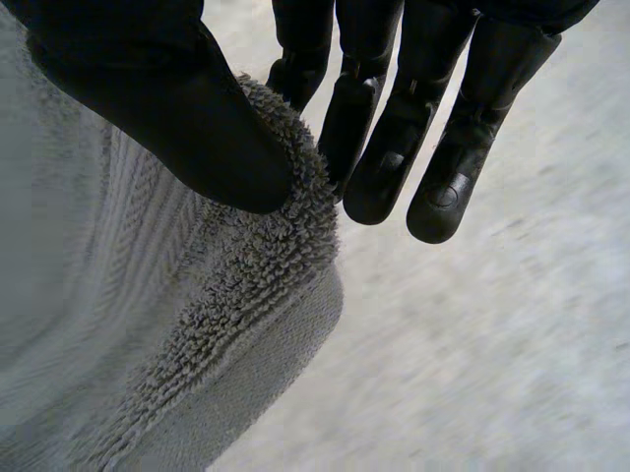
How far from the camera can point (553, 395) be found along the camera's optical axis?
0.546 meters

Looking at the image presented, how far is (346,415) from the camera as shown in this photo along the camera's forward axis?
1.748ft

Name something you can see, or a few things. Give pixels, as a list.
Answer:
- towel (129, 325)

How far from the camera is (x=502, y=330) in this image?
0.572 meters

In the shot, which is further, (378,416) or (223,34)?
(223,34)

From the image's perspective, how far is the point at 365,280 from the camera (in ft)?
1.929

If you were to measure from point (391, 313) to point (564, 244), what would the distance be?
11.76 inches

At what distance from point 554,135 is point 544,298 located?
0.928 feet

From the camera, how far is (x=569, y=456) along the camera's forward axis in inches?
20.60

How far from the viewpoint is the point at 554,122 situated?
0.662 metres

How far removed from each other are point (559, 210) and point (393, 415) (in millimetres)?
416

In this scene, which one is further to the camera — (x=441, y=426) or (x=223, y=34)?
(x=223, y=34)

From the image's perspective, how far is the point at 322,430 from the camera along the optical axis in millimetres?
524

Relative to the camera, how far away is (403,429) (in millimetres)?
535

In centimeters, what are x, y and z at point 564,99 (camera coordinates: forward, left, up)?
(67.3, -44.3, 23.4)

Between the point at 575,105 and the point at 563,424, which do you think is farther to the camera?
the point at 575,105

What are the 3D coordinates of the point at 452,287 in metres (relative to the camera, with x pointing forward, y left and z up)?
(0.589, -0.214, -0.083)

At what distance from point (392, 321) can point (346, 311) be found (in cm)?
6.9
